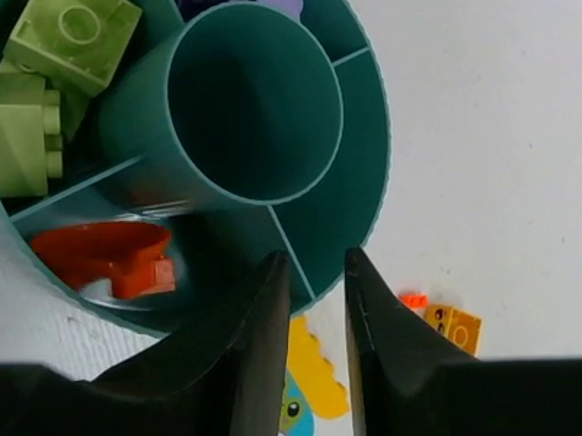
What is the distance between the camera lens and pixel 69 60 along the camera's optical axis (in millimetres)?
187

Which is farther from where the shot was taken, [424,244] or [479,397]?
[424,244]

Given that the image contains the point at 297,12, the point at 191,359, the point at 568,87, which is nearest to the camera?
the point at 191,359

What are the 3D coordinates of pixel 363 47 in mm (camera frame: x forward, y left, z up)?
(221, -28, 67)

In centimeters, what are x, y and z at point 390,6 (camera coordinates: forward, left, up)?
(35.9, -6.4, 13.6)

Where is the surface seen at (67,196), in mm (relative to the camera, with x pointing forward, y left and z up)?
(176, 66, 6)

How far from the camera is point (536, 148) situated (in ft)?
1.449

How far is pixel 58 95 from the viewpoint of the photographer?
19.5 centimetres

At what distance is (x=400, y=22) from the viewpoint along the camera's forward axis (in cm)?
36.4

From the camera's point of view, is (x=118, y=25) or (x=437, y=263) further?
(x=437, y=263)

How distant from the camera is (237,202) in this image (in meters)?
0.172

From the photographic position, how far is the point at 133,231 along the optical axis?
20.4 cm

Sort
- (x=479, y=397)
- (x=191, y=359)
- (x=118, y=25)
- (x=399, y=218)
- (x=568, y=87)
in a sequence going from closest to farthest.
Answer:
1. (x=479, y=397)
2. (x=191, y=359)
3. (x=118, y=25)
4. (x=399, y=218)
5. (x=568, y=87)

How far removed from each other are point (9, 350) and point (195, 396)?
0.660 feet

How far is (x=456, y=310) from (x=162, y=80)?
0.279 m

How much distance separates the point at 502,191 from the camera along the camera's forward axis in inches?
16.36

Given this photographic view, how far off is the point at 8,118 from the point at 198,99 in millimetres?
76

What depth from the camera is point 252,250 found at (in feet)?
0.761

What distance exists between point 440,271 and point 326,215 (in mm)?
165

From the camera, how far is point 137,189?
196 mm

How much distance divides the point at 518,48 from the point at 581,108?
0.319 ft

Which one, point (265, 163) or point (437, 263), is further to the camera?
point (437, 263)

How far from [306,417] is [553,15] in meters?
0.385
